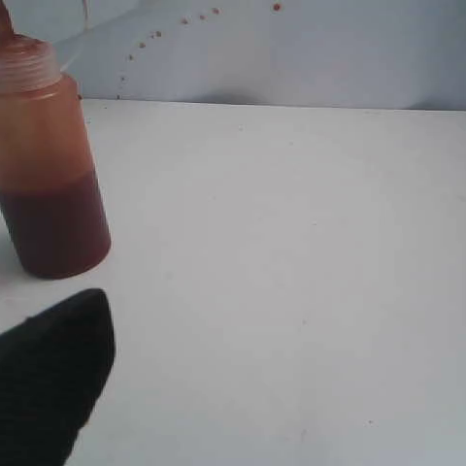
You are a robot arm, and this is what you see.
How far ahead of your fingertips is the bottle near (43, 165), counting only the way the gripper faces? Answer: 22.0 centimetres.
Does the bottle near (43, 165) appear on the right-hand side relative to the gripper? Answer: Nope.
